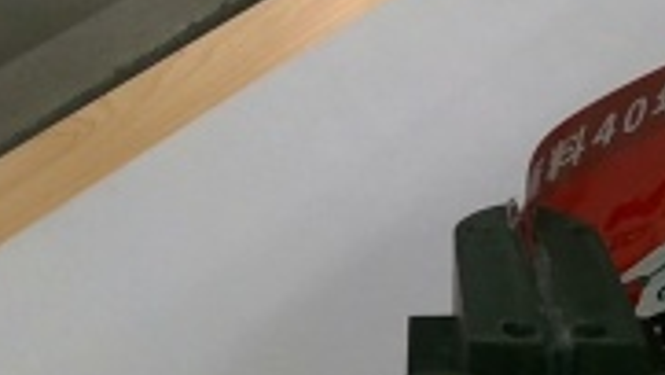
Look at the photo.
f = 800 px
The surface at (42, 266) appears at a camera distance of 393 mm.
In this image, the surface at (244, 82) is behind the surface at (574, 373) by roughly 417 mm.
The surface at (376, 130) appears at a camera distance of 415 mm.
From where the picture was taken, the surface at (439, 97) is about 422 mm away.
Between the surface at (12, 9) and the surface at (60, 329), the one that comes first in depth is the surface at (60, 329).
A string stretched from the surface at (60, 329) to the surface at (42, 266) would measure 41 mm.
